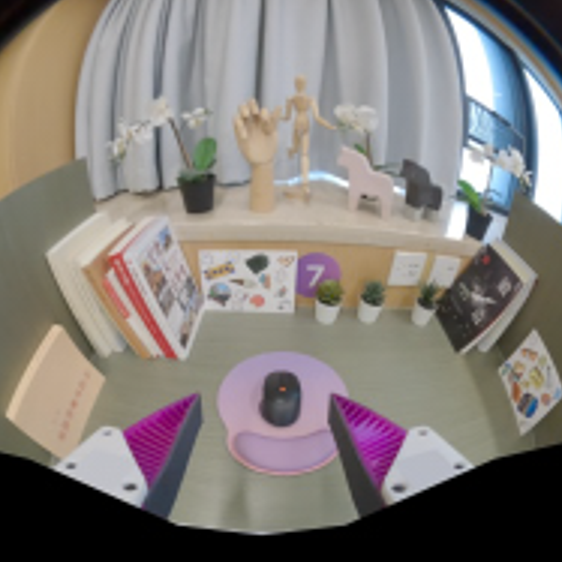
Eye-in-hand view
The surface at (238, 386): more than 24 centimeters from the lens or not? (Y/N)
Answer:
Y
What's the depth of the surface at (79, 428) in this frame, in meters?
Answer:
Roughly 0.310 meters
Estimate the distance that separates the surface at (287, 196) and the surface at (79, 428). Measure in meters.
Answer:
Roughly 0.710 meters
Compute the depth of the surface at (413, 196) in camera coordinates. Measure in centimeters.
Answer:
Roughly 56.3 centimeters
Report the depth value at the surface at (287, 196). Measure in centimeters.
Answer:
Roughly 66.2 centimeters
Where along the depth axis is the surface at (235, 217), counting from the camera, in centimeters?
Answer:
Roughly 54.1 centimeters
